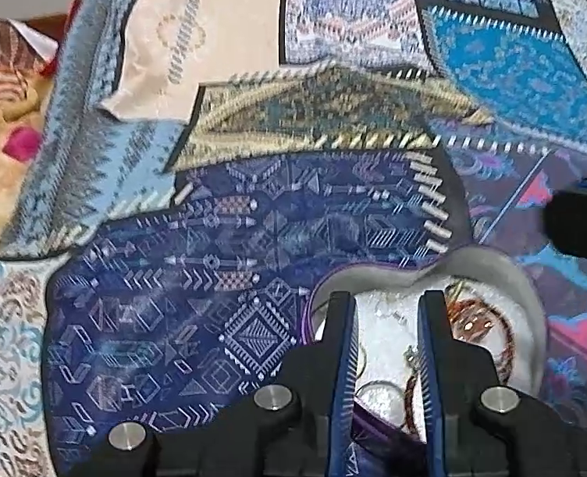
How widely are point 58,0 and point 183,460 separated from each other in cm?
156.9

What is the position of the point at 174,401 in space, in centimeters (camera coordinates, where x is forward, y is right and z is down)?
(18.4, -5.0, 6.6)

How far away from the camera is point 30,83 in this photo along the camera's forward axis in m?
0.531

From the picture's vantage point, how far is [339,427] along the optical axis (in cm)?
8.0

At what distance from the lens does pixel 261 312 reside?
0.209 meters

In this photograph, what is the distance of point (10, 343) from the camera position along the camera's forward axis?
0.216m

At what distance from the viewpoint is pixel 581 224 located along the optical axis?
0.107 metres

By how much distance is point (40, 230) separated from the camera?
0.277m

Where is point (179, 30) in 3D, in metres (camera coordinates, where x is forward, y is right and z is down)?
(0.456, -0.126, -0.208)

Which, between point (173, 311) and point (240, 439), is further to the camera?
point (173, 311)

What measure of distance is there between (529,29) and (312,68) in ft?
1.124

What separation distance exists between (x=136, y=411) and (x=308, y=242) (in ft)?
0.369

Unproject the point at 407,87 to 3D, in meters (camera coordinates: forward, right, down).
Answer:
(0.391, 0.097, -0.131)

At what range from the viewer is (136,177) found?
276mm

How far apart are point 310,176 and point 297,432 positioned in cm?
18.3

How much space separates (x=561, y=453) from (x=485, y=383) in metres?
0.023

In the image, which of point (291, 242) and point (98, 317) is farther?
point (291, 242)

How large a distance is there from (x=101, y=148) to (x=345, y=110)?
0.569ft

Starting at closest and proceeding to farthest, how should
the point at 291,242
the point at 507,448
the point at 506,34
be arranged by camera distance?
the point at 507,448 → the point at 291,242 → the point at 506,34

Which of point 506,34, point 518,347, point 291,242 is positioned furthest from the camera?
point 506,34

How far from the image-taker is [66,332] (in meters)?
0.205

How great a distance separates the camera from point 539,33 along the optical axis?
545 mm
